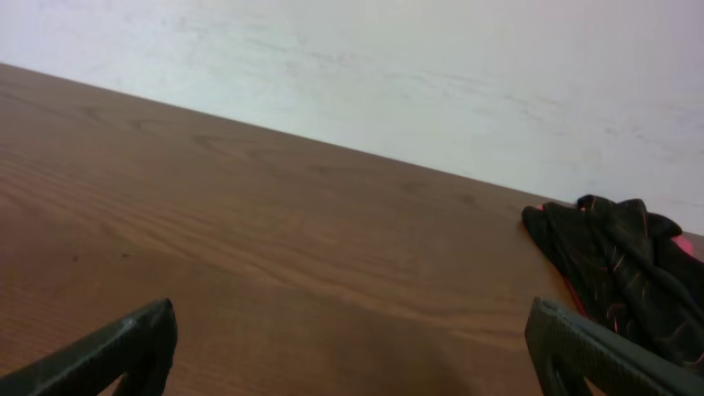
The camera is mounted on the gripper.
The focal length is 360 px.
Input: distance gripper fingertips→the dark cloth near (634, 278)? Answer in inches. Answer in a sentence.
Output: The gap between the jaw tips and the dark cloth near (634, 278) is about 16.4 inches.
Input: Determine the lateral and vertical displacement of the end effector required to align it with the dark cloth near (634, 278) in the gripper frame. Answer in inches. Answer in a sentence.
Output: The sideways and vertical offset from the gripper's axis to the dark cloth near (634, 278) is 11.9 inches to the right and 6.5 inches down.
